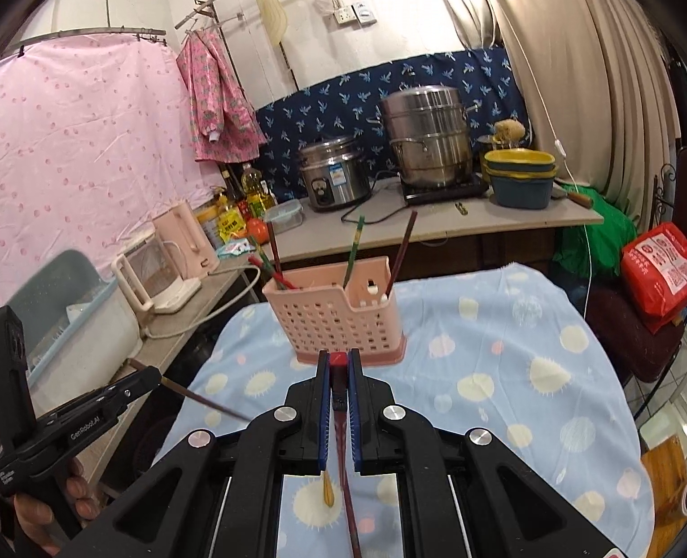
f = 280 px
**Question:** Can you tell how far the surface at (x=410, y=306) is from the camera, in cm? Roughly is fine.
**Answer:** 47 centimeters.

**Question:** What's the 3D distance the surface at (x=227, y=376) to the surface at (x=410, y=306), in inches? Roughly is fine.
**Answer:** 14 inches.

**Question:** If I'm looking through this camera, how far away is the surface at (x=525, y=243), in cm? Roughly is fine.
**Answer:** 74 centimeters.

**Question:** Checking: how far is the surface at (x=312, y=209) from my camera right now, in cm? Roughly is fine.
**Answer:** 116 centimeters.

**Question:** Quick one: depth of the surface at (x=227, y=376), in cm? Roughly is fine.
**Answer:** 48 centimeters.

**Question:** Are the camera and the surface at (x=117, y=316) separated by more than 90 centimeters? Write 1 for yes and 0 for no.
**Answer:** 0

